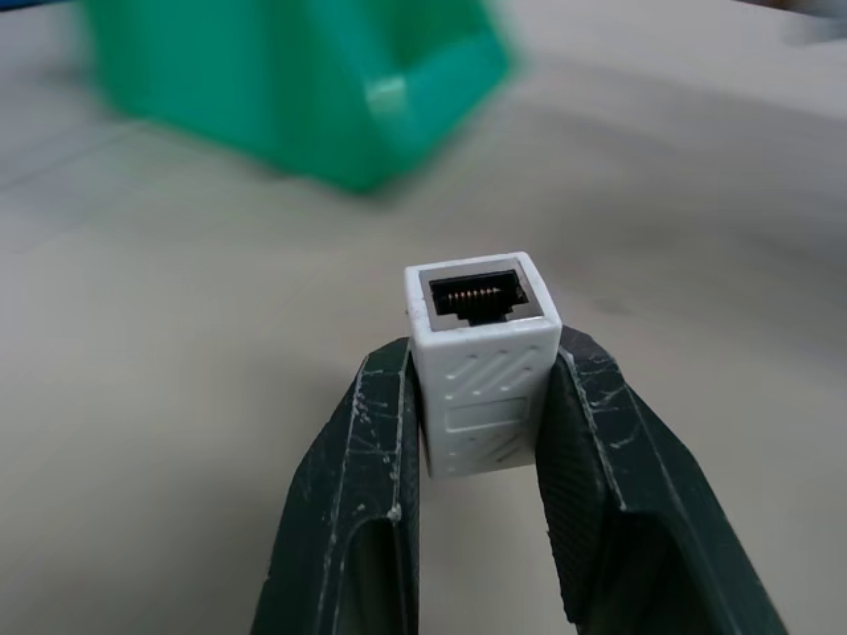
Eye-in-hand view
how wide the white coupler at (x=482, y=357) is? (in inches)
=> About 0.8 in.
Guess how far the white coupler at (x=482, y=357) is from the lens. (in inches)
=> About 3.0 in.
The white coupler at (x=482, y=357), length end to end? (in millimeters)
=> About 36 mm.
